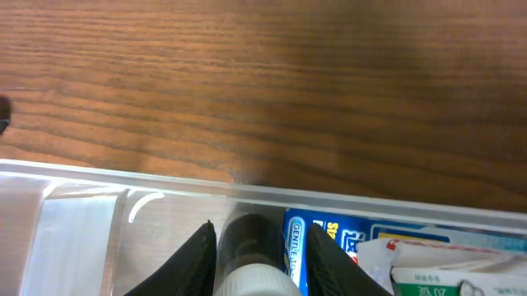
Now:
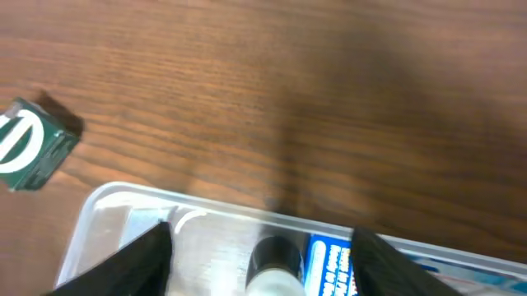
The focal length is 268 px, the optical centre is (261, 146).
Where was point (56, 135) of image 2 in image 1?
out of view
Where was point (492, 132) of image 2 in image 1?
[501, 66]
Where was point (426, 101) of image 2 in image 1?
[418, 36]
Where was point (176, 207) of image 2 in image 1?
[127, 191]
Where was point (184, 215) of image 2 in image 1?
[139, 200]
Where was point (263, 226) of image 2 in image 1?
[233, 204]
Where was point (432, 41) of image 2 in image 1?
out of view
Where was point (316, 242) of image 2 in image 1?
[293, 219]
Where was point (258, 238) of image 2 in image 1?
[228, 219]
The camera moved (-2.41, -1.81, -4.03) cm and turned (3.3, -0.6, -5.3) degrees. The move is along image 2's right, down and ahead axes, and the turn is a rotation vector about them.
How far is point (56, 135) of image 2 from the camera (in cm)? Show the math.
Match in image 1: out of view, so can't triangulate
Depth ≈ 22.9 cm
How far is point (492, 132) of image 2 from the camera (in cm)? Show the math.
Match in image 1: (501, 66)
Lens distortion: small
Without the rotation = (501, 66) rotated by (-3.3, 0.6, 5.3) degrees = (509, 104)
Shift in y = 104 - 132 = -28 px
Pixels from centre = 104 - 146 = -42 px
Depth = (focal length · move down - pixels from centre · move ahead) / shift = (268 · (-1.81) - (-42) · (-4.03)) / (-28) = (-485.08 - 169.26) / (-28) = -654.34 / (-28) = 23.4 cm
